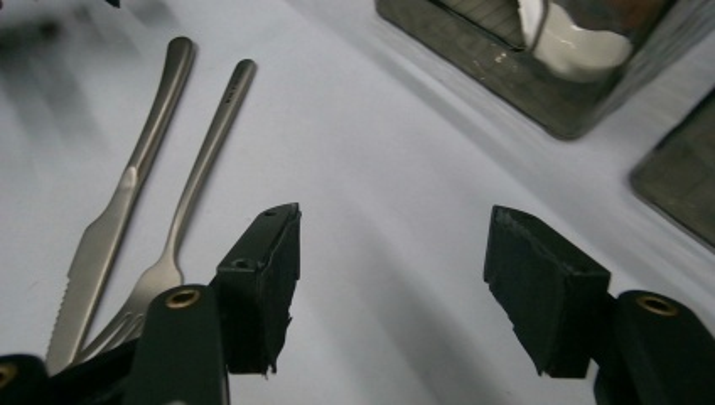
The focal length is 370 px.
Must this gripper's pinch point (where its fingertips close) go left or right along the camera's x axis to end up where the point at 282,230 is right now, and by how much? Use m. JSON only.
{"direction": "left", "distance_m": 0.026}

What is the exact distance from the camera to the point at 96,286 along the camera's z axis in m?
0.166

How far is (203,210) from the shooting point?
181 mm

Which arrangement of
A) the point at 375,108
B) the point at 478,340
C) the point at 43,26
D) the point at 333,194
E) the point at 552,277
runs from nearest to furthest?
the point at 552,277 < the point at 478,340 < the point at 333,194 < the point at 375,108 < the point at 43,26

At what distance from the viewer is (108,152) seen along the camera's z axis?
0.208m

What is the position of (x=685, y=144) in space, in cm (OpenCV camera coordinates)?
(11.3, -2.0, 12.6)

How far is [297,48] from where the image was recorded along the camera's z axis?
0.229 metres

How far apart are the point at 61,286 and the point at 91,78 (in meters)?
0.146

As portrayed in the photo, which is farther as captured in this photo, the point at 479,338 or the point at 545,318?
the point at 479,338

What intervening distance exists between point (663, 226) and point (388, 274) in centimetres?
11.3

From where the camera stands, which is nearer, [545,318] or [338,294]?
[545,318]

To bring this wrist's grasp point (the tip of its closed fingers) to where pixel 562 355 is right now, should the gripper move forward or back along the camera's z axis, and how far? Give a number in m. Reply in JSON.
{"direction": "back", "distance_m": 0.041}

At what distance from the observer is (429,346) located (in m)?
0.138

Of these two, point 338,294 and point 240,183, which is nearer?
point 338,294

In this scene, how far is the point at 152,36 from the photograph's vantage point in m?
0.256

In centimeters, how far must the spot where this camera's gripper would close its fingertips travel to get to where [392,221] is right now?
5.2

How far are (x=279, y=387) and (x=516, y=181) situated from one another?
132 mm

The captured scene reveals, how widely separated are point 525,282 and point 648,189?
0.107 meters

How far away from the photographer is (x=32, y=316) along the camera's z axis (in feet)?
0.543

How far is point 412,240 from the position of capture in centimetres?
15.9

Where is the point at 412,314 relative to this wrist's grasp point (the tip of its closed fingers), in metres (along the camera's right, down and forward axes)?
(0.013, 0.038, 0.032)

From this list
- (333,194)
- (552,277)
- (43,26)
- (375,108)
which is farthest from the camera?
(43,26)

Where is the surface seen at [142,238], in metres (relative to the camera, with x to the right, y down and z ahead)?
(-0.104, 0.018, 0.177)

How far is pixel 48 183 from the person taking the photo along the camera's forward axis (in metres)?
0.203

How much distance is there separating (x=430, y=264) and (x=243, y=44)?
7.31 inches

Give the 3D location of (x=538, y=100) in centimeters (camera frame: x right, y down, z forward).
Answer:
(8.3, -4.7, 16.7)
